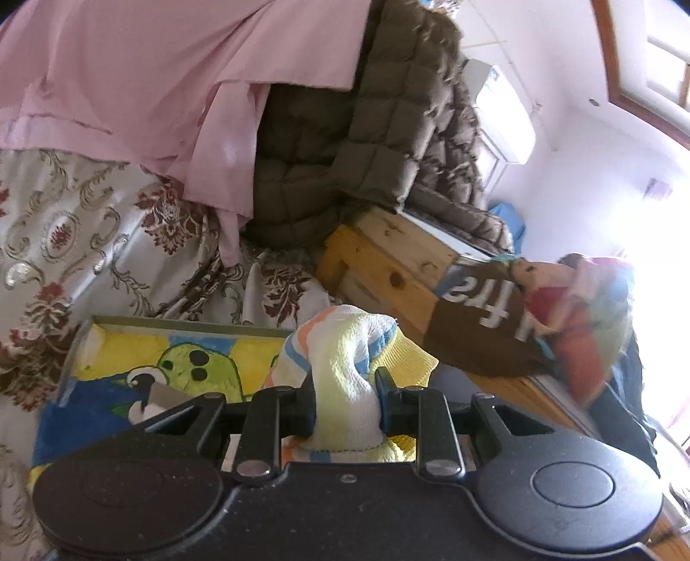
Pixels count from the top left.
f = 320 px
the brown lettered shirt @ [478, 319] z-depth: 0.404 m
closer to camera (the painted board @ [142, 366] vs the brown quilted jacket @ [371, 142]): the painted board
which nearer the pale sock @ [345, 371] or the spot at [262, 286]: the pale sock @ [345, 371]
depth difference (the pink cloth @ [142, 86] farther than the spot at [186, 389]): 0.184 m
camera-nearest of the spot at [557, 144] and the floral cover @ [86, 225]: the floral cover @ [86, 225]
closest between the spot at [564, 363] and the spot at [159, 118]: the spot at [564, 363]
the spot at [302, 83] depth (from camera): 0.482 m
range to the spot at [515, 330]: 0.379 m
